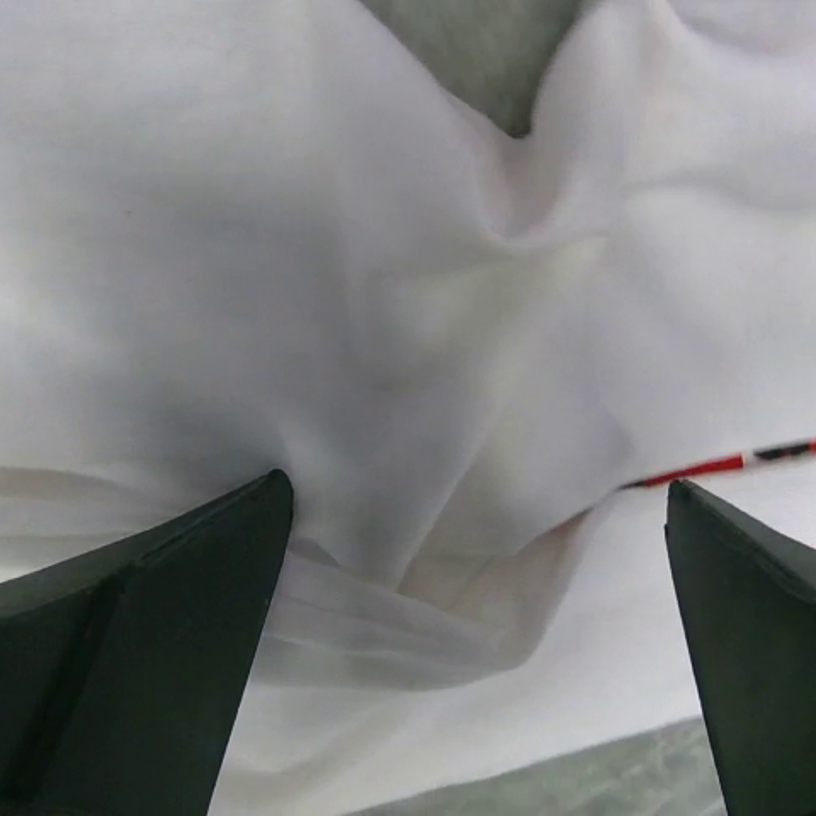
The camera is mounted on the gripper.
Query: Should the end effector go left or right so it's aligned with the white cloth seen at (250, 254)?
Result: left
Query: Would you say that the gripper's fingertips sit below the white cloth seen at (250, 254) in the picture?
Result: yes
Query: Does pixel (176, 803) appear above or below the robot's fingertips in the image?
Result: below
